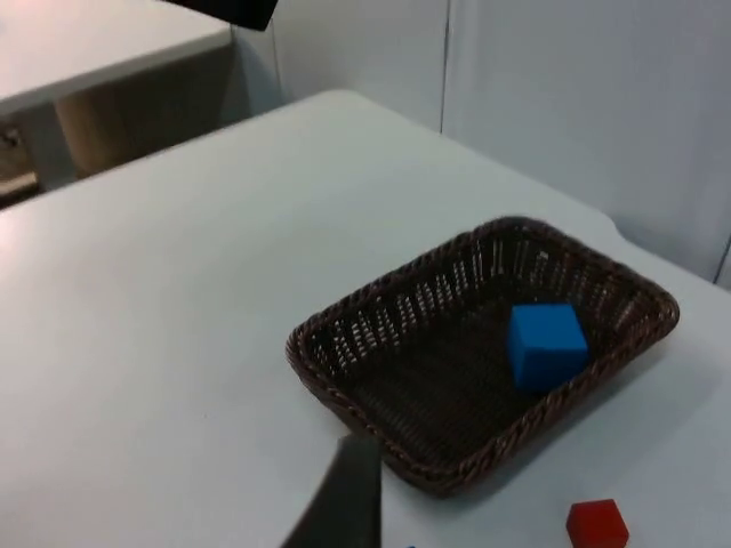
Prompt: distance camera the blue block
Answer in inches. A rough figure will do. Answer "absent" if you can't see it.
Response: About 21 in.

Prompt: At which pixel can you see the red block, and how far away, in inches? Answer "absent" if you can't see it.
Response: column 595, row 528, 18 in

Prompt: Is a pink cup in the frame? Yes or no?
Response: No.

